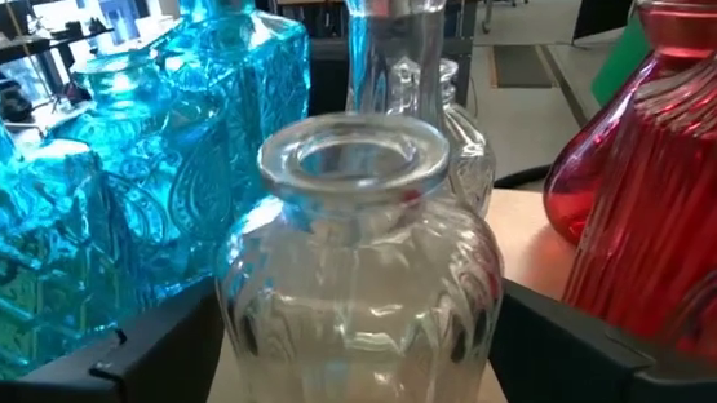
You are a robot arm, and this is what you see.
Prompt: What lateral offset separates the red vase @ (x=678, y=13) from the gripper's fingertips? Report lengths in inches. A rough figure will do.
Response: 4 inches to the right

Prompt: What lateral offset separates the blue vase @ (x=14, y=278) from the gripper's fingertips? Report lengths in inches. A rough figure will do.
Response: 3 inches to the left

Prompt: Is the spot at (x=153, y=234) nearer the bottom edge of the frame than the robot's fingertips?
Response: no

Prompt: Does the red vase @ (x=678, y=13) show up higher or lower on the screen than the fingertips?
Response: higher

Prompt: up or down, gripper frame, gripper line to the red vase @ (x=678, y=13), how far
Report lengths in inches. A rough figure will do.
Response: 3 inches up

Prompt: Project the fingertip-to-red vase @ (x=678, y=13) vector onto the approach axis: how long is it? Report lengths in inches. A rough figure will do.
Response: 2 inches

